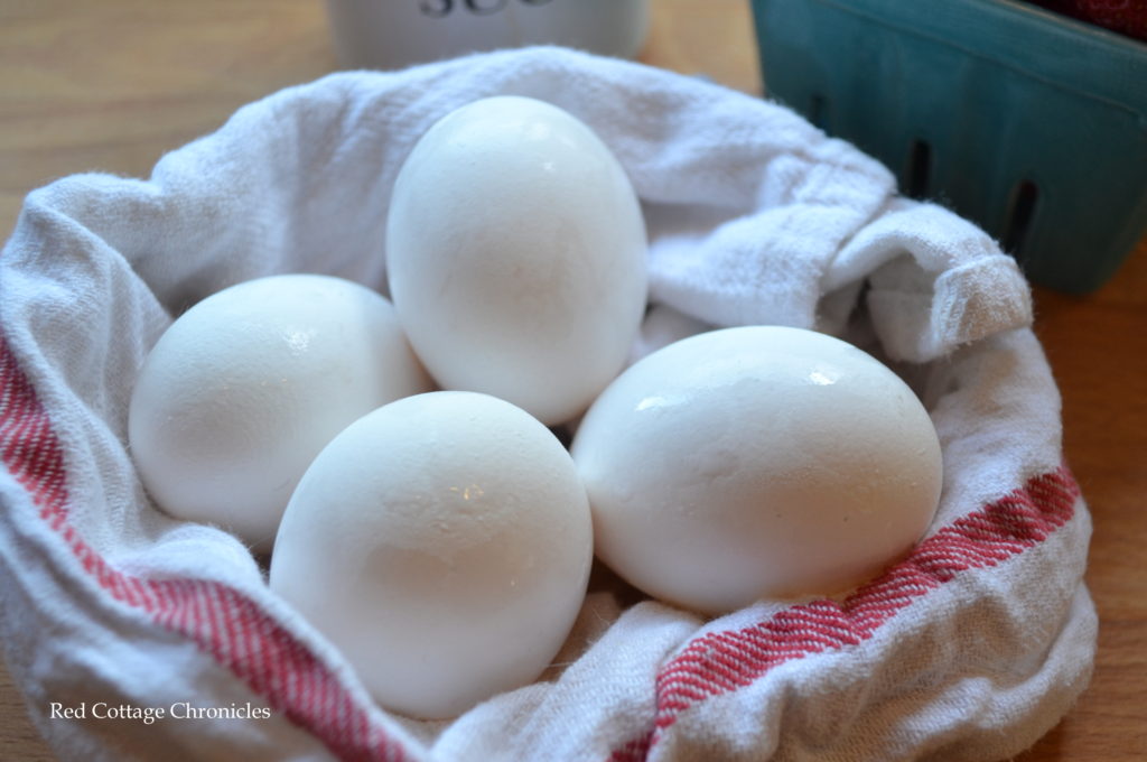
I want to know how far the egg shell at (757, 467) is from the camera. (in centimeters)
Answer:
23.8
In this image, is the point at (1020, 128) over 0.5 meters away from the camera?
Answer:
no
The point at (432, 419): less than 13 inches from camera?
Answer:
yes
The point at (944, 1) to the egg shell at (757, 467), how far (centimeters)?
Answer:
10.8
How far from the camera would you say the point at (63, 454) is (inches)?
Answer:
9.6
